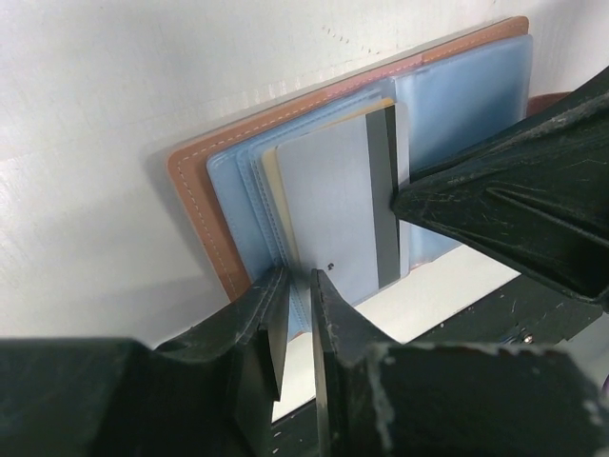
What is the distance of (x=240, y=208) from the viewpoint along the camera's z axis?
0.424 ft

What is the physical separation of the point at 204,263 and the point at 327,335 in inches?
2.87

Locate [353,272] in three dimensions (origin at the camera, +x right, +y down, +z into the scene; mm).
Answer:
(20, 18, 168)

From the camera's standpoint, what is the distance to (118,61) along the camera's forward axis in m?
0.099

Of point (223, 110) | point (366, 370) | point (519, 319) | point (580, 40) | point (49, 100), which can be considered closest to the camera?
point (366, 370)

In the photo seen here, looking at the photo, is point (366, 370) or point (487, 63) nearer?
point (366, 370)

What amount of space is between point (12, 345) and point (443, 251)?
0.188m

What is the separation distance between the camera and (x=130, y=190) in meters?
0.114

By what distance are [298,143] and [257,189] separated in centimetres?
2.1

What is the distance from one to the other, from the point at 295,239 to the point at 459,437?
0.389ft

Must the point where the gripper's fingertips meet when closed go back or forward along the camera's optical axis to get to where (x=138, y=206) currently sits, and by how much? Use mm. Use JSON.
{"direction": "back", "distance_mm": 32}

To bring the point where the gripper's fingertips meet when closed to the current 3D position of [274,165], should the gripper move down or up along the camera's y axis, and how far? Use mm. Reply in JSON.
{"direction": "up", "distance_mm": 39}

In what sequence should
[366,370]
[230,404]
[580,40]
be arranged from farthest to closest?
[580,40], [230,404], [366,370]

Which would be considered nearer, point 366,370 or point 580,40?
point 366,370

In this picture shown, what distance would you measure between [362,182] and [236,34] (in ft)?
0.223

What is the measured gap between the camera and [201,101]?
0.370ft

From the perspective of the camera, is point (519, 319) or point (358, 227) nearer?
point (358, 227)

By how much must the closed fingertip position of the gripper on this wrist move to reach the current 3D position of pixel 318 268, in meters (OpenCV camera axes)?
(0.009, -0.001, 0.009)

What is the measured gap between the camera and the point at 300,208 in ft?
0.456

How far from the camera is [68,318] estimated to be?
12.3 centimetres

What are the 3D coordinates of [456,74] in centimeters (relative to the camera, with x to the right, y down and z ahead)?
(5.8, -6.2, 14.6)

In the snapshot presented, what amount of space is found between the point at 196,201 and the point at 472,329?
223mm

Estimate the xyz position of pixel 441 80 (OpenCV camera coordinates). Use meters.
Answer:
(0.052, -0.059, 0.145)

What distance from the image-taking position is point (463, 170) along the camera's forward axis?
0.460 feet

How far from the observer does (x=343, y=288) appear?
170 millimetres

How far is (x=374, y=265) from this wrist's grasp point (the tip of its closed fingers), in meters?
0.041

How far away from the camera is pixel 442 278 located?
0.218m
